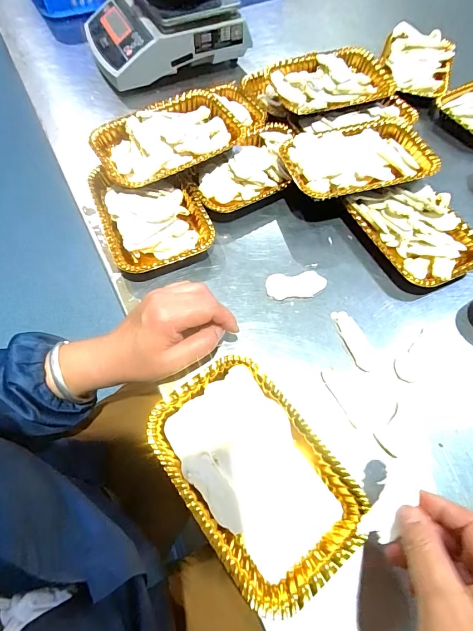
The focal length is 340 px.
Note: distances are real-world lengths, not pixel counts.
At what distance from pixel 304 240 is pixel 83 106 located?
1.374 feet

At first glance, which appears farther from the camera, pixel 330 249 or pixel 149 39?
pixel 149 39

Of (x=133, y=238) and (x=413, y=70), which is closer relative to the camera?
(x=133, y=238)

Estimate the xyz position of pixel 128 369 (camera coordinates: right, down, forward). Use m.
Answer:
(-0.098, 0.049, 0.305)

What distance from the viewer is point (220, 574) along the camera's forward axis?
359mm

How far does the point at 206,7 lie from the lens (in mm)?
527

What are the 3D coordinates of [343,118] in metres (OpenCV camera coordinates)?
(0.162, -0.300, 0.513)

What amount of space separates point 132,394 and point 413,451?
0.988ft

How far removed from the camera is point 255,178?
0.448 meters

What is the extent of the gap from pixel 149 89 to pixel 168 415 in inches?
20.94

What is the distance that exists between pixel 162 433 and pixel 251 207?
0.299 m

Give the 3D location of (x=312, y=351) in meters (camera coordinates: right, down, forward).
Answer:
(0.081, 0.039, 0.360)

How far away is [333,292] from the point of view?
396 mm

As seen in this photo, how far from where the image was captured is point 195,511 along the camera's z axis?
0.911ft

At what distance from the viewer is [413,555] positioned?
21.2cm

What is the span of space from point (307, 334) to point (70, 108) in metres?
0.510

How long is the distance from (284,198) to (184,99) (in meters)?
0.203

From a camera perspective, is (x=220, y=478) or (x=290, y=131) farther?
(x=290, y=131)

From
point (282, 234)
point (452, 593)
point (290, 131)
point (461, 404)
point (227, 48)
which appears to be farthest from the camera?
point (227, 48)

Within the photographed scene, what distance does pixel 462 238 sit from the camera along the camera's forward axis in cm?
42.7

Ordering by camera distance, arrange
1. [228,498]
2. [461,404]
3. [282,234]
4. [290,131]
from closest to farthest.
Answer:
1. [228,498]
2. [461,404]
3. [282,234]
4. [290,131]

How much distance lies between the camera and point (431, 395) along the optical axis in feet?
1.129

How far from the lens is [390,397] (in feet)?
1.111
